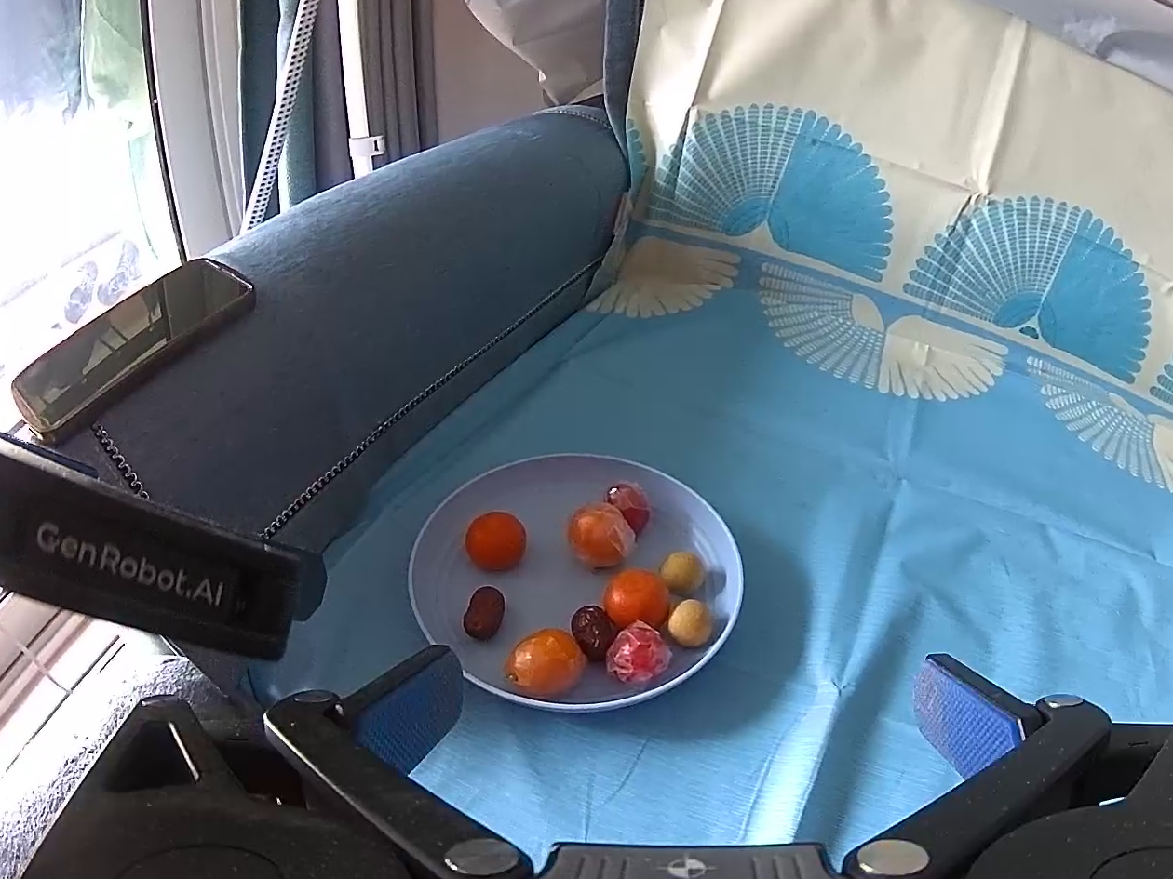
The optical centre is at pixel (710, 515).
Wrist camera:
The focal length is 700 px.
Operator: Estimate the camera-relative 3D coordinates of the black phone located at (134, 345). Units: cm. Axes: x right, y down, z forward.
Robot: (-30.9, -8.2, 28.9)
